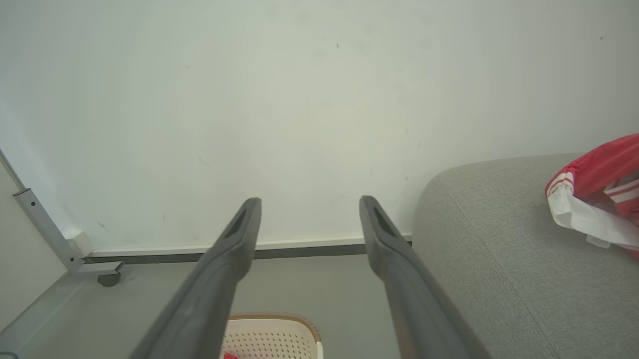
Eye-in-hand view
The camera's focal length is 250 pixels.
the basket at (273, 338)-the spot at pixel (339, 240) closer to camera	basket at (273, 338)
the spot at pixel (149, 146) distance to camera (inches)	26.7
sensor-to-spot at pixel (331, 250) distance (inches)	30.6
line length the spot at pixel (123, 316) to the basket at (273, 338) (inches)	20.6
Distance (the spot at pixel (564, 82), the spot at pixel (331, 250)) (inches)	27.8
